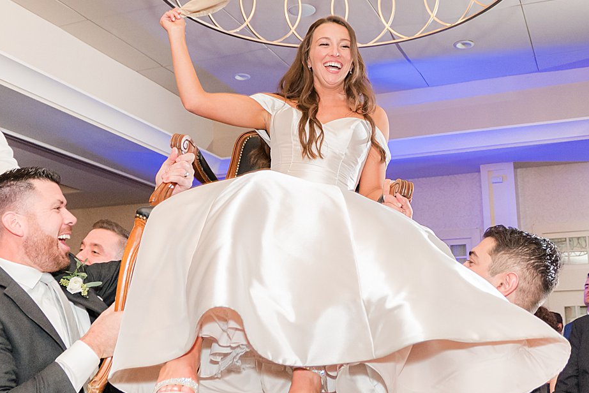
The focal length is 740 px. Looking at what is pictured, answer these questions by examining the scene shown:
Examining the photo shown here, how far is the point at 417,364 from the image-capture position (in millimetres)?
2145

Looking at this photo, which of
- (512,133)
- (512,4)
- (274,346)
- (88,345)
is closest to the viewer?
(274,346)

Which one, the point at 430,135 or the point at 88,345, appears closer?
the point at 88,345

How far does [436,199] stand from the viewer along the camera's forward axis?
32.9ft

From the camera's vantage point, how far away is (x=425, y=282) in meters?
1.98

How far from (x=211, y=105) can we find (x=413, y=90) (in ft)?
22.0

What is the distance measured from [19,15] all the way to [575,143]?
6072 mm

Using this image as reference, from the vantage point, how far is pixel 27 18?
6964 mm

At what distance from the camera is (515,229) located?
103 inches

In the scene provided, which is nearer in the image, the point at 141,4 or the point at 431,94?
the point at 141,4

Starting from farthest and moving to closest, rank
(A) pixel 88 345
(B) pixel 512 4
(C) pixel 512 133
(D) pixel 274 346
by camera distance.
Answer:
(C) pixel 512 133 > (B) pixel 512 4 > (A) pixel 88 345 > (D) pixel 274 346

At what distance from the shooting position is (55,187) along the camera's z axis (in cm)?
266

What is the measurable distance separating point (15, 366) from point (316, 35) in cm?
166

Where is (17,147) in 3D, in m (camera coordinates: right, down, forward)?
(-3.20, -0.57, 8.63)

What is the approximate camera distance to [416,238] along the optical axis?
2085 mm

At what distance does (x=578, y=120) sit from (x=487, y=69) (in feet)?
3.79

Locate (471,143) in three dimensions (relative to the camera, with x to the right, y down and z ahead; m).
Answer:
(2.12, -0.64, 8.74)

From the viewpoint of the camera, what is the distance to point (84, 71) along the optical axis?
7.66 meters

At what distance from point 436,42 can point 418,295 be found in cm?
605

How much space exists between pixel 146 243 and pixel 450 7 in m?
5.23

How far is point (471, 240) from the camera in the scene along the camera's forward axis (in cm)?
980

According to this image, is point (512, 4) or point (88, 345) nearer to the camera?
point (88, 345)

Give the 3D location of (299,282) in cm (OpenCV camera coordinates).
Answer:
(1, 23, 196)
